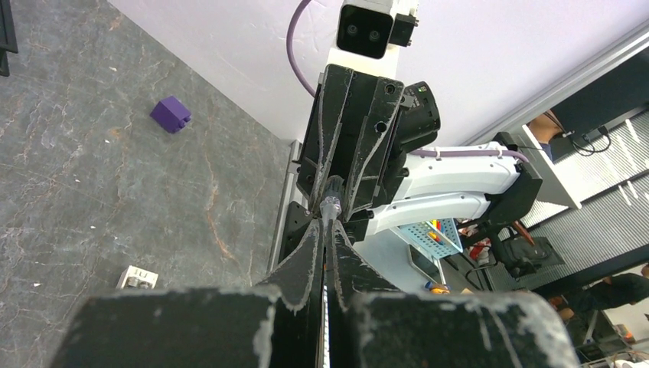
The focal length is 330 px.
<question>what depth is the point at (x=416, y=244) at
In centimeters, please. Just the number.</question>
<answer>92.8</answer>
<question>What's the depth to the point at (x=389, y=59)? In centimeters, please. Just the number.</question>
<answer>27.2</answer>
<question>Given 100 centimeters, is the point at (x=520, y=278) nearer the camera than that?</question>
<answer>No</answer>
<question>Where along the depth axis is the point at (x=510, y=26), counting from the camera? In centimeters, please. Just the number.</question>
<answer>60.6</answer>
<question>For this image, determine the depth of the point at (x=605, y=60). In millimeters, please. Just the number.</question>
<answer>625</answer>
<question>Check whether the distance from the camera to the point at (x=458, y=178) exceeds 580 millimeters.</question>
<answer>No</answer>
